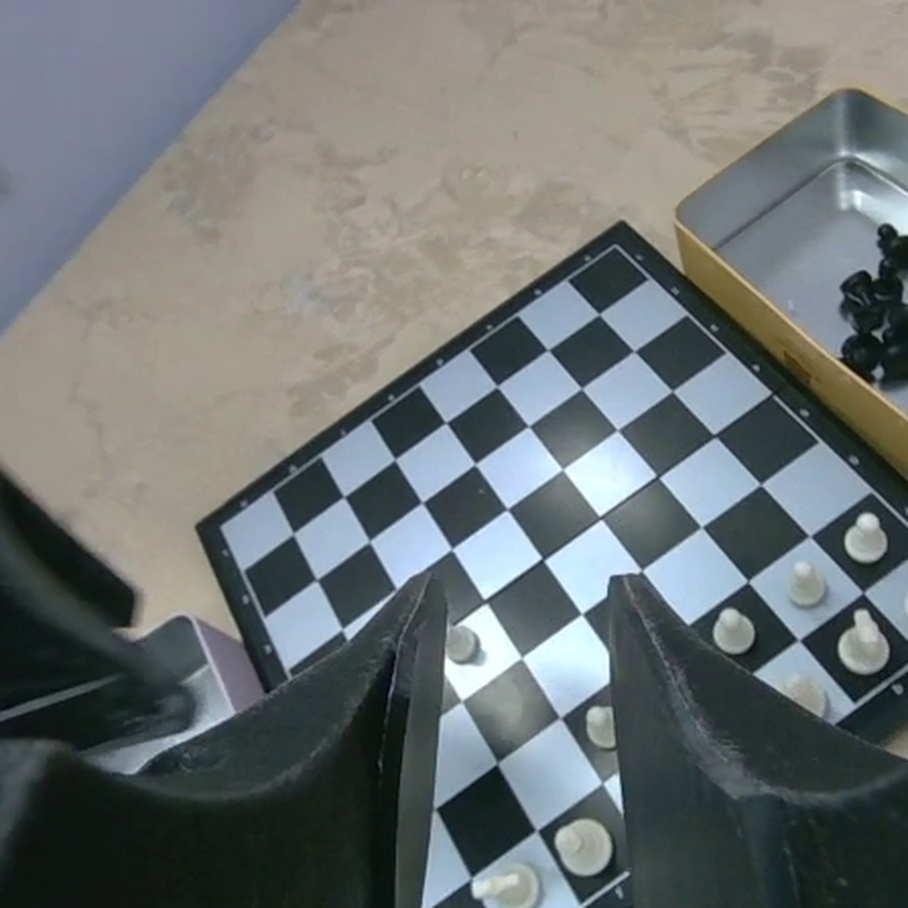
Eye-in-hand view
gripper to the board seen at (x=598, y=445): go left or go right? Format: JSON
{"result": "right"}

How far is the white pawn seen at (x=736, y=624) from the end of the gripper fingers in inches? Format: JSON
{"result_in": 8.2}

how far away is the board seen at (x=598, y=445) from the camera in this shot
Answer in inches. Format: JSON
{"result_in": 16.2}

